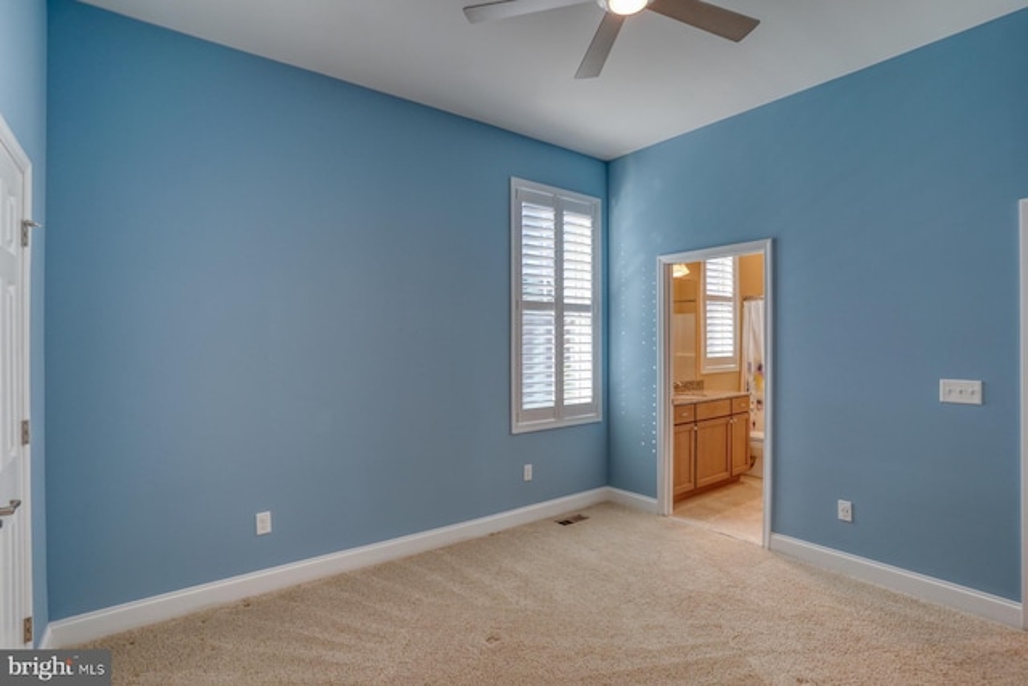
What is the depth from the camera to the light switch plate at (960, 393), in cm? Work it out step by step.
Opposite edges: (938, 390), (982, 393)
True span across the line of sight ≈ 23.3 cm
Apparent span = √((982 - 938)² + (393 - 390)²) = 44 px
Focal length ≈ 520 px
Distance = focal length · true span / apparent span = 520 · 23.3 / 44 = 275.4 cm
